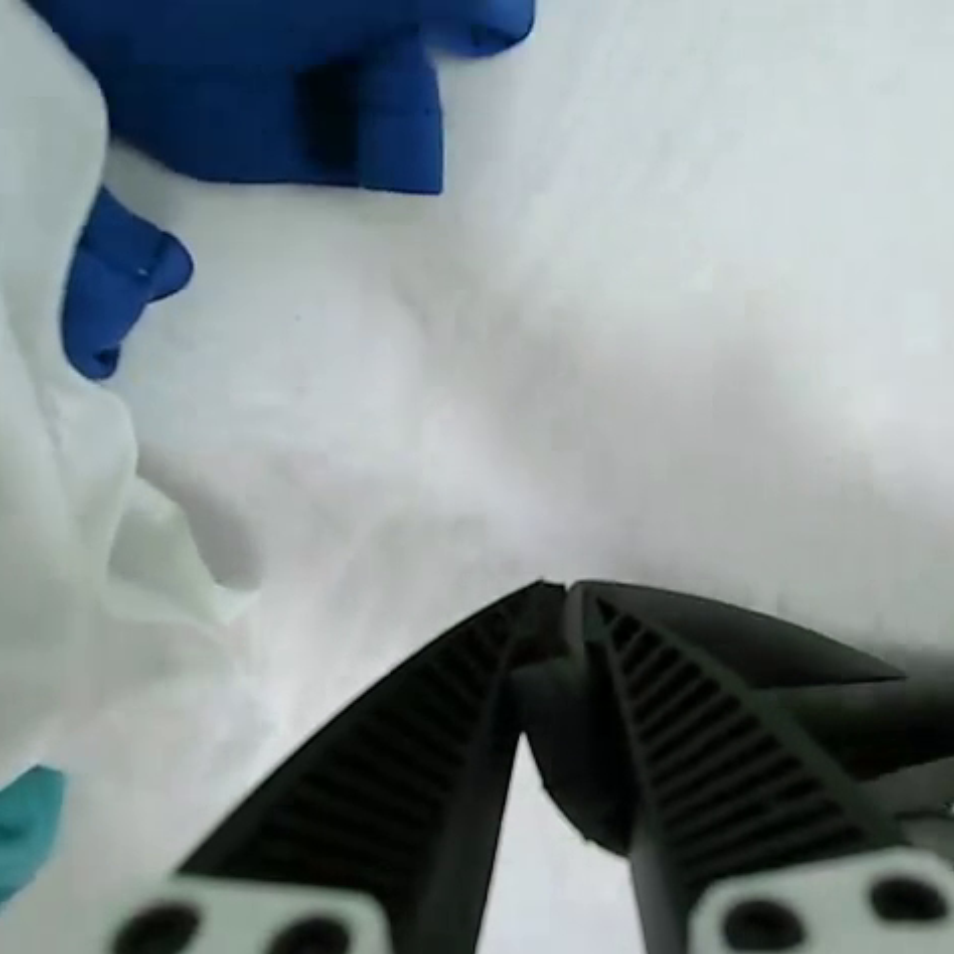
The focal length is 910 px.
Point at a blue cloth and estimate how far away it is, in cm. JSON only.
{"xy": [129, 262], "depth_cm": 13.8}
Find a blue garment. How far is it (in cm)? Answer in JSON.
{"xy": [304, 91], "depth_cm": 14.4}
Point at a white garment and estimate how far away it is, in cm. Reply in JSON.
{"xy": [81, 548], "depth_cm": 15.2}
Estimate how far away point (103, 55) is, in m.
0.131
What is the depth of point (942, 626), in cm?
19.6
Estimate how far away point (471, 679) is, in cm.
11.0
